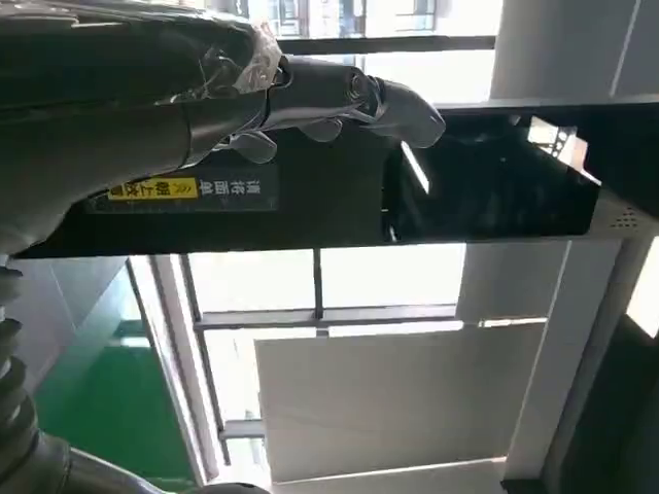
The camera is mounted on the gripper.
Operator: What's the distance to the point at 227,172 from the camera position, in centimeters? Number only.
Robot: 44.6
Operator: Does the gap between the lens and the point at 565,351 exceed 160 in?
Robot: No
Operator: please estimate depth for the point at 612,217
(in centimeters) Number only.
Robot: 48.9
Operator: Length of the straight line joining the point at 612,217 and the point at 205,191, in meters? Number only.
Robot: 0.444
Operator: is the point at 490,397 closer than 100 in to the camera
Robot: No
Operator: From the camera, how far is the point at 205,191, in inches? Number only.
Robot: 17.8
